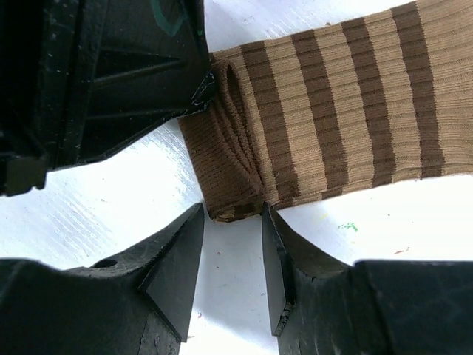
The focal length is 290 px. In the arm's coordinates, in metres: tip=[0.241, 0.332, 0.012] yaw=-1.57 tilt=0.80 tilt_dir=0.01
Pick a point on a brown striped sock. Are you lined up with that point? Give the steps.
Brown striped sock: pixel (358, 103)
Spot straight below the gripper: (232, 212)
Offset right in the image ≈ 0.063 m
Offset up in the image ≈ 0.054 m
Image right, in the arm's axes = (cos(yaw), sin(yaw)) = (cos(-1.57), sin(-1.57)) = (0.001, -1.000)
Image up, in the arm's axes = (-sin(yaw), cos(yaw)) = (1.000, 0.001)
Move = offset right · image right + offset up · image up = 0.063 · (0.001, -1.000) + 0.054 · (1.000, 0.001) = (0.054, -0.063) m
Target = tip + move = (0.241, 0.332) + (0.054, -0.063) = (0.295, 0.269) m
Distance to move = √(0.054² + (-0.063)²) = 0.083 m
Lined up (within 0.02 m)? 0.083 ≥ 0.02, so no
